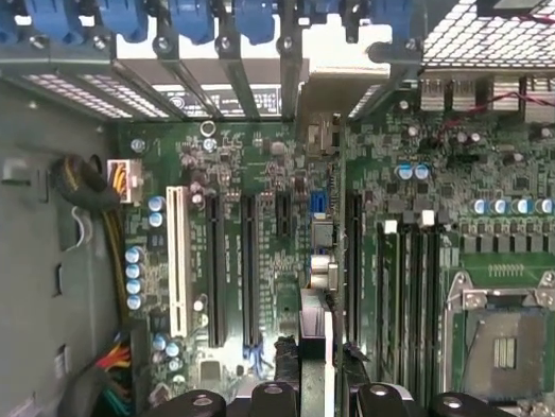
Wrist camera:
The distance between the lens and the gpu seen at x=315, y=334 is 0.137 meters.
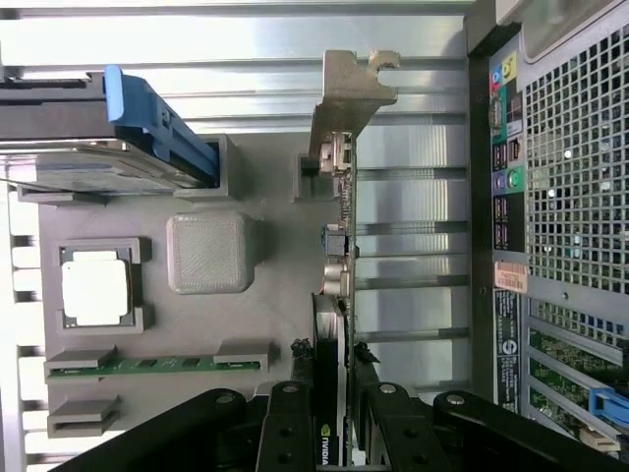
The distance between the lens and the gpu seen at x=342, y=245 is 0.147 meters.
